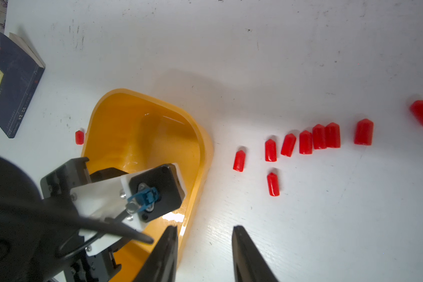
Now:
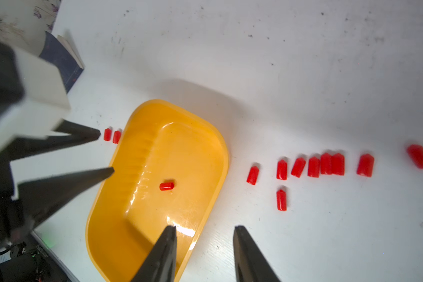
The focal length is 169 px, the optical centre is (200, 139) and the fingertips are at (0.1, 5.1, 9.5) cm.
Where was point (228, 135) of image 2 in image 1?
[209, 120]
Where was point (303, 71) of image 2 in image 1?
[284, 33]
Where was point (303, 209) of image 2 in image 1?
[298, 191]
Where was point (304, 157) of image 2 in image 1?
[294, 133]
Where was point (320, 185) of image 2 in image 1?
[315, 162]
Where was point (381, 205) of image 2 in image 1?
[384, 176]
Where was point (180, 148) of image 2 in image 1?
[157, 142]
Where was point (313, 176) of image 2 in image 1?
[306, 153]
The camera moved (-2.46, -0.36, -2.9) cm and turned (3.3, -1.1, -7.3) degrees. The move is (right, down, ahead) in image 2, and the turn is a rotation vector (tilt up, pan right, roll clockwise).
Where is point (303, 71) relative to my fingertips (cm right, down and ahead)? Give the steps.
Same point in image 1: (284, 33)
Lens distortion: small, but non-square pixels can throw off triangulation
Depth ≈ 22.5 cm
Right of the camera ≈ 13.7 cm
Down from the camera ≈ -8.5 cm
Offset = (right, down, depth) − fingertips = (13.7, -8.5, 22.5) − (0.1, 5.1, 9.5) = (13.6, -13.6, 13.0) cm
Between the fingers? no
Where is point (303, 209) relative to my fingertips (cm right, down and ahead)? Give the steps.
Same point in image 1: (298, 191)
Lens distortion: small
Without the rotation = (298, 191) rotated by (-3.3, 1.1, 7.3) degrees = (296, 215)
Shift in x = 296 − 303 = -7 px, too small to triangulate
Depth ≈ 21.0 cm
Right of the camera ≈ 12.8 cm
Down from the camera ≈ 8.1 cm
Offset = (right, down, depth) − fingertips = (12.8, 8.1, 21.0) − (0.1, 5.1, 9.5) = (12.7, 3.0, 11.5) cm
Between the fingers? no
